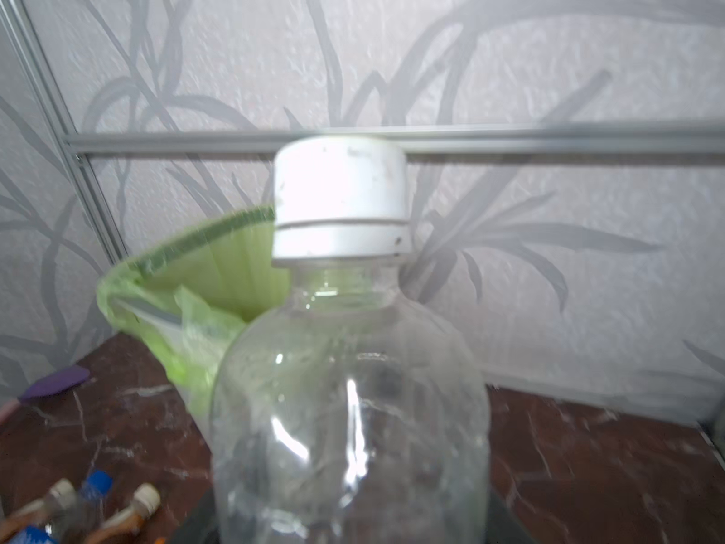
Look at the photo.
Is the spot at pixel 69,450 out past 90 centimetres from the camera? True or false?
false

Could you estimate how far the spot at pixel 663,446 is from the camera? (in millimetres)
461 millimetres

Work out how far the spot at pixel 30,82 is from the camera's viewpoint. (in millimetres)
558 millimetres

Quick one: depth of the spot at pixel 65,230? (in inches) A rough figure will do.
25 inches

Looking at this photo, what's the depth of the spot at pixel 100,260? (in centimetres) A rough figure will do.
71 centimetres

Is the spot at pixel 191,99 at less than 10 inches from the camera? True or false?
false

